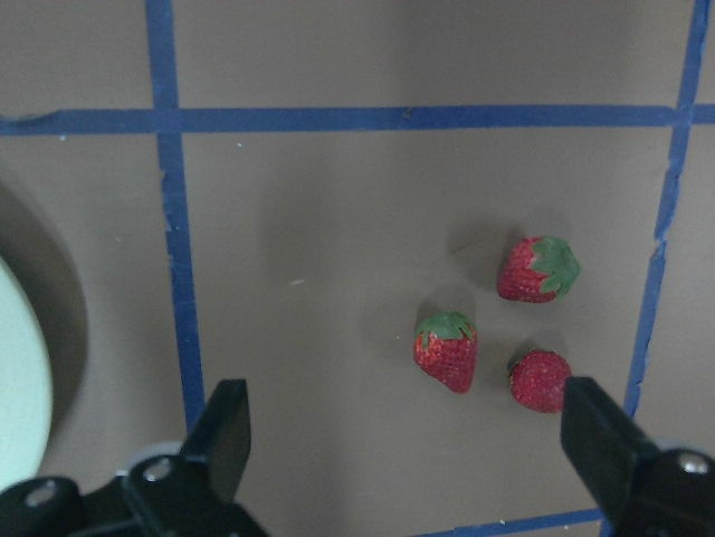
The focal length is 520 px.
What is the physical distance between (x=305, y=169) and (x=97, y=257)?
96mm

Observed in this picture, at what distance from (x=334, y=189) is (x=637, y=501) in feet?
0.58

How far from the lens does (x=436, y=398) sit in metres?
0.28

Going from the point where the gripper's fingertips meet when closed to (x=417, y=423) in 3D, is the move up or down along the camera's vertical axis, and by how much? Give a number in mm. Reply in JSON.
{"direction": "down", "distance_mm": 45}

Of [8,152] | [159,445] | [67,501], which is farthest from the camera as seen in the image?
[159,445]

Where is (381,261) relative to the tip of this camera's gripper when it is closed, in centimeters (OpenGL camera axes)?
(-0.4, 4.1, -8.8)

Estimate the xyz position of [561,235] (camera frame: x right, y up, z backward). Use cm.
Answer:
(9.7, 1.6, -26.1)

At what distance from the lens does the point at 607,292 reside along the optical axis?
275 millimetres

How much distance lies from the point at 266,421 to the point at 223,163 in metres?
0.13

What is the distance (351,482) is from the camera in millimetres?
282

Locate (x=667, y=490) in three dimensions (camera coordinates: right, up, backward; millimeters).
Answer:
(53, -40, -92)

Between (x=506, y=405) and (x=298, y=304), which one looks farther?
(x=506, y=405)

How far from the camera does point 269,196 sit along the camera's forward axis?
22.9 cm

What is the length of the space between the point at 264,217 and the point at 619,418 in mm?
162

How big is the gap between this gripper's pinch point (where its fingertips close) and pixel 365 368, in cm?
10.5

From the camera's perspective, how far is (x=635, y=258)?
0.27 meters

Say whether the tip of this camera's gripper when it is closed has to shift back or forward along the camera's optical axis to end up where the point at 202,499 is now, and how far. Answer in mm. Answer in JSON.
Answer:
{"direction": "back", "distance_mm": 70}

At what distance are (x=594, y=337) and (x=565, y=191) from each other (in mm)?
84

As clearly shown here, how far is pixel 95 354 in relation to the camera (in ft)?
0.77

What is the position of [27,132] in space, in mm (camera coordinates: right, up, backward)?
(-134, 53, -205)

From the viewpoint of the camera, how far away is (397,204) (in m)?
0.24

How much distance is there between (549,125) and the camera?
0.24 metres

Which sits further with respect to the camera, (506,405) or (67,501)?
(506,405)

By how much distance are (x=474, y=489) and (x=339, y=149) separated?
20.5 cm

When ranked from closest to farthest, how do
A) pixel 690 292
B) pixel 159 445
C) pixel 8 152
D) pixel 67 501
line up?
pixel 67 501
pixel 8 152
pixel 159 445
pixel 690 292

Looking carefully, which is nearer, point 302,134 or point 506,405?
point 302,134

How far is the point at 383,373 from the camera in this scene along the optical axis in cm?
26.5
